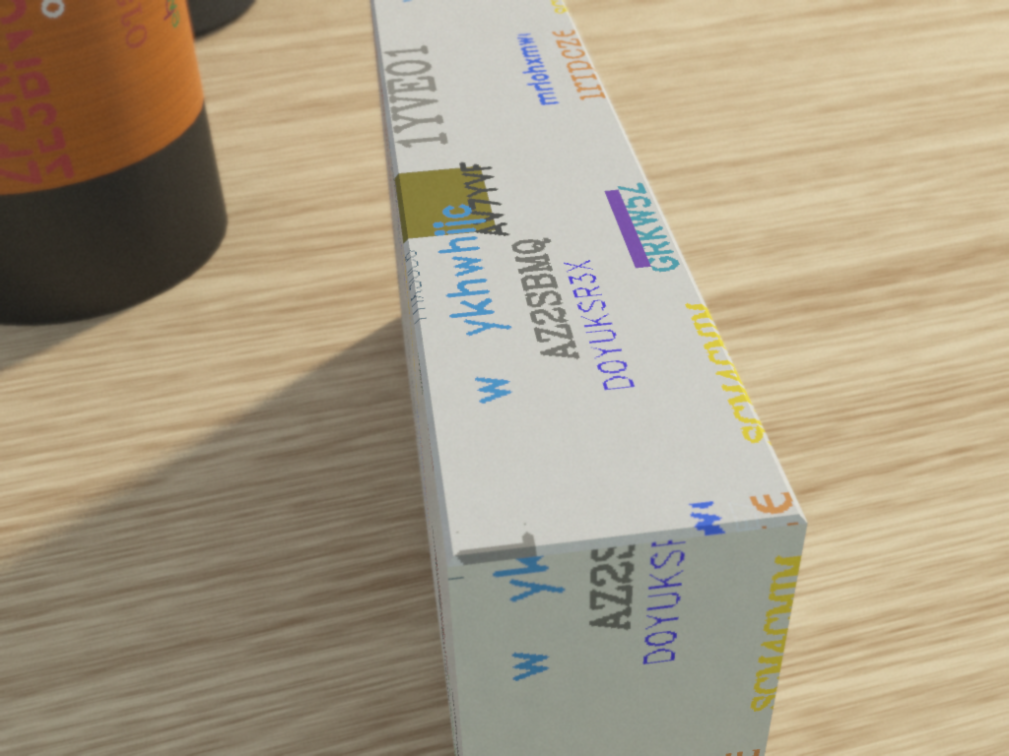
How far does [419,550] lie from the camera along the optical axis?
0.253 meters

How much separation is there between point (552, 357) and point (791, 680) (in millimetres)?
104

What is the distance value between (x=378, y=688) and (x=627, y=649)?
0.318 feet

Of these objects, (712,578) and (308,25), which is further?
(308,25)

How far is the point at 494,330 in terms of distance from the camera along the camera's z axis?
160mm

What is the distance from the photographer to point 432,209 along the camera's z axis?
18.5 centimetres

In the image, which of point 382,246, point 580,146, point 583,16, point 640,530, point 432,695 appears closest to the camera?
point 640,530

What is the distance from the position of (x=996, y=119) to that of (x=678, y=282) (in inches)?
10.91

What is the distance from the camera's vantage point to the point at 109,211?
0.308 m

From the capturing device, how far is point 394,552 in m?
0.253

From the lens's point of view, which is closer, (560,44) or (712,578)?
(712,578)

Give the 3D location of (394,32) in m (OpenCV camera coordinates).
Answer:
(-0.022, -0.068, 0.237)

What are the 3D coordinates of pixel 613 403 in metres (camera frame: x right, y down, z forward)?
(0.013, 0.003, 0.147)

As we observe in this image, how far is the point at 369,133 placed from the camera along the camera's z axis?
1.317ft

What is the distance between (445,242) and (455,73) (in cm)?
5.8

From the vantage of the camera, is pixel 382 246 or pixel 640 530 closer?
pixel 640 530

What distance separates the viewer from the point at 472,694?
143 millimetres

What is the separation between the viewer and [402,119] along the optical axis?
208 mm

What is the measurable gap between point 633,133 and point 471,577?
0.948 ft

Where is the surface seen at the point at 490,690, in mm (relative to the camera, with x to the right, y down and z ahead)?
(-2, 37, 142)

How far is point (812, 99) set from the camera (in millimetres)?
412

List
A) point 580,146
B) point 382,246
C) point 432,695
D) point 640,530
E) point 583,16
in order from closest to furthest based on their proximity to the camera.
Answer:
1. point 640,530
2. point 580,146
3. point 432,695
4. point 382,246
5. point 583,16

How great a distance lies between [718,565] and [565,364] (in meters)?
0.034
